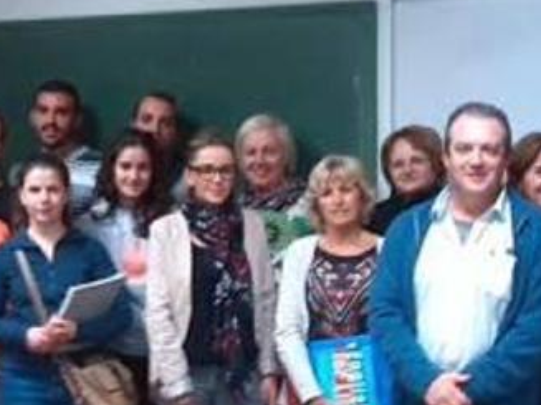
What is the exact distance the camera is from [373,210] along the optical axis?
4129 mm

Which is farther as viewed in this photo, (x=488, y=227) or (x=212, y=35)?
(x=212, y=35)

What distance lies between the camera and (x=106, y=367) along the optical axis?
4.10m

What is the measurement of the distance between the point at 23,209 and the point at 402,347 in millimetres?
1403

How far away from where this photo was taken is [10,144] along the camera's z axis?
5471 mm

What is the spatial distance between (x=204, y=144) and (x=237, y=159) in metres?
0.25

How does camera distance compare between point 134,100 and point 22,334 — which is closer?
point 22,334

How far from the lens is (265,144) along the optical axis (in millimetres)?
4360

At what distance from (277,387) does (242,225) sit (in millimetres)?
498

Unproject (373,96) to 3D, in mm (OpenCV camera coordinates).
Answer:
(349, -359, 4706)

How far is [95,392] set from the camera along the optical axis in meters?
4.05

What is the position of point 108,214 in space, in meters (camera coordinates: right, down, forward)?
(-0.52, 0.04, 4.42)

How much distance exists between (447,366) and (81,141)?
212cm

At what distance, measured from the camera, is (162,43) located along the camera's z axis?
5118mm

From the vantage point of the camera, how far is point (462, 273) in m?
3.49

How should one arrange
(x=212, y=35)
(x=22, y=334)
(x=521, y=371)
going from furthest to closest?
(x=212, y=35) > (x=22, y=334) > (x=521, y=371)

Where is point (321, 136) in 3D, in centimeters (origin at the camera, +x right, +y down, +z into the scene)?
(18, -23, 480)

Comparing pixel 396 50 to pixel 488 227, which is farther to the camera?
pixel 396 50

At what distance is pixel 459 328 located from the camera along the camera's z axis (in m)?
3.48

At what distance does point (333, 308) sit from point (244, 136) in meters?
0.79

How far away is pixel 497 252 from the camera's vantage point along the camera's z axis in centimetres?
346

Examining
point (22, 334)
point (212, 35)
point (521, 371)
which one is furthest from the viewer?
point (212, 35)

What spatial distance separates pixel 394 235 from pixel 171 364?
85 centimetres
